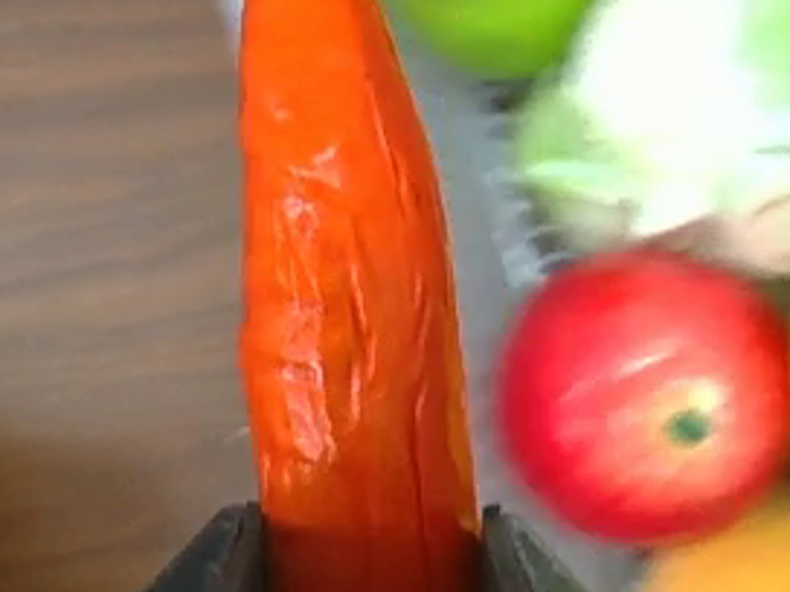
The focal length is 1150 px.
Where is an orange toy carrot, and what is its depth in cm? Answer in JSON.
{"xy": [361, 428], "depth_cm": 13.6}
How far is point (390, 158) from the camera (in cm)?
14.1
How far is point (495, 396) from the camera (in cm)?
29.7
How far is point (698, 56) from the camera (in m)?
0.27
